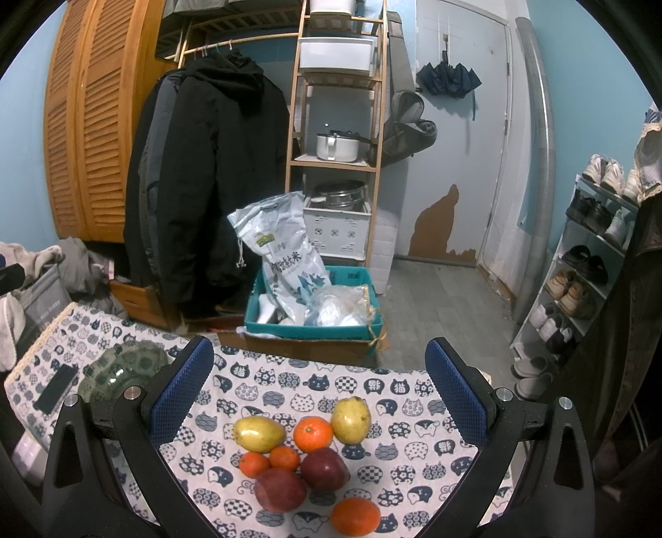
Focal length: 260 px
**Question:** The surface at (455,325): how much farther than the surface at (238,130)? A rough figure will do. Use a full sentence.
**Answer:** Along the viewing axis, the surface at (455,325) lies beyond the surface at (238,130) by 52 cm.

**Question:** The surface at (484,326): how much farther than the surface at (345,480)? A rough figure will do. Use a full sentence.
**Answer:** Along the viewing axis, the surface at (484,326) lies beyond the surface at (345,480) by 88 cm.

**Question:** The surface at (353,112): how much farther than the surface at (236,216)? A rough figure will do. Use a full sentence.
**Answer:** Along the viewing axis, the surface at (353,112) lies beyond the surface at (236,216) by 33 cm.

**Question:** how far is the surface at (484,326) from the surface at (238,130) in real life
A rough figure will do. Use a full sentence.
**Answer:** As the crow flies, the surface at (238,130) to the surface at (484,326) is 142 cm.

